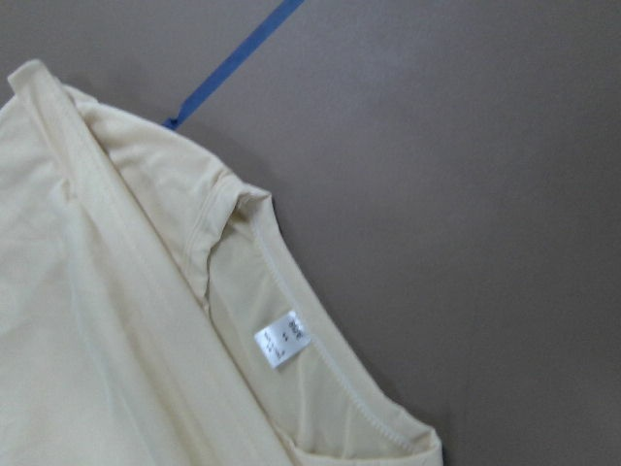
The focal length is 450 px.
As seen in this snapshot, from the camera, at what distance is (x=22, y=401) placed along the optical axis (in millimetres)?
302

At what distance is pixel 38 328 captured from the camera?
0.991ft

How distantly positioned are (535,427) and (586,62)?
0.578ft

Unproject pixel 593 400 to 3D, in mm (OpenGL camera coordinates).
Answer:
(128, -77, -204)

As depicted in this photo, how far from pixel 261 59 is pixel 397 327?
17.4cm

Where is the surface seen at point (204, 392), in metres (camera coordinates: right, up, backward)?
(-0.062, -0.092, -0.257)

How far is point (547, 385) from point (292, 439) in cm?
13.1

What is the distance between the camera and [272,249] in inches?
9.97

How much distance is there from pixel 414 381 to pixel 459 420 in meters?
0.027

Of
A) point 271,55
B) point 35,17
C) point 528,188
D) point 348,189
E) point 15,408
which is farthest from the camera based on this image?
point 35,17

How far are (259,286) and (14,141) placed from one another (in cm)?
22.0

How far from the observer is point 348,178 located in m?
0.246

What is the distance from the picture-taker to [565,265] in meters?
0.212

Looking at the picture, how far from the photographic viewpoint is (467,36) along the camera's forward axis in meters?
0.234

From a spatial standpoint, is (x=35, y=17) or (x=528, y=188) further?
(x=35, y=17)

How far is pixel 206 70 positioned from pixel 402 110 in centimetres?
12.6

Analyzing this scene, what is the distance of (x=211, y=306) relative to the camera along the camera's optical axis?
0.863ft

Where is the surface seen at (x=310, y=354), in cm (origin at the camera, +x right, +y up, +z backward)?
(0.0, -6.7, -24.2)

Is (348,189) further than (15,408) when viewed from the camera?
No

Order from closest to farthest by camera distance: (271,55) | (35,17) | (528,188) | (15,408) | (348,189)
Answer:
(528,188)
(348,189)
(271,55)
(15,408)
(35,17)

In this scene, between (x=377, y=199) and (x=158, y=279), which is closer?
(x=377, y=199)

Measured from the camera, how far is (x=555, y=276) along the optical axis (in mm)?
213

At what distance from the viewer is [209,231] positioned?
0.875 feet
